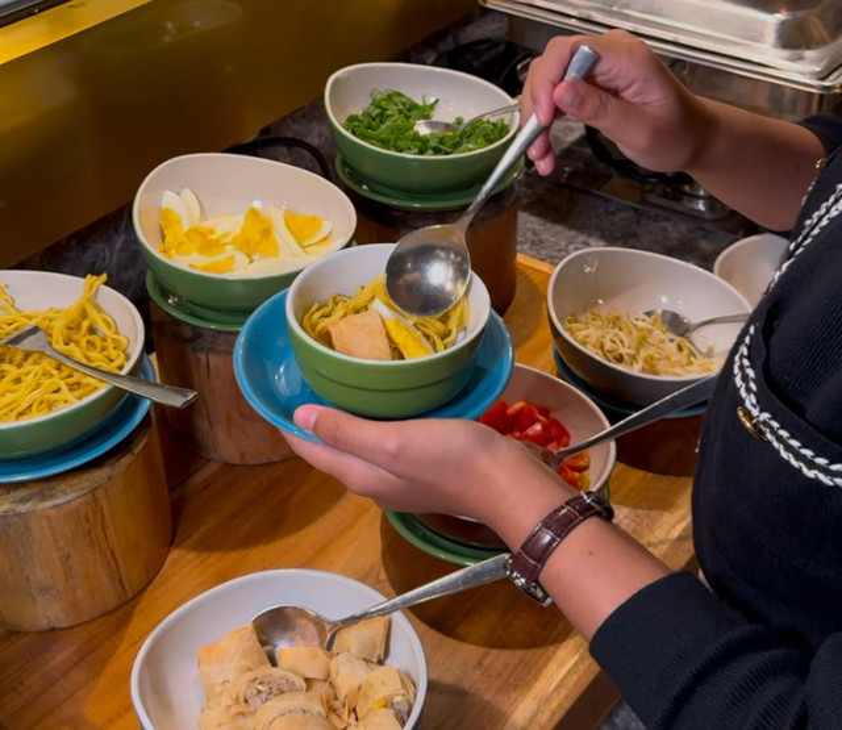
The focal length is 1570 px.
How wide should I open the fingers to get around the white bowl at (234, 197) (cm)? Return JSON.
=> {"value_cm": 14.9}
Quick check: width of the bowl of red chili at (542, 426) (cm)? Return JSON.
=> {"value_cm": 13.2}
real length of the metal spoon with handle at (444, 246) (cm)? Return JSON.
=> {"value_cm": 19.9}
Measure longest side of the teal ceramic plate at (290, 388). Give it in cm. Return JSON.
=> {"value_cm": 17.0}
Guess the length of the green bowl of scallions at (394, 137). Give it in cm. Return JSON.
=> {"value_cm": 13.5}
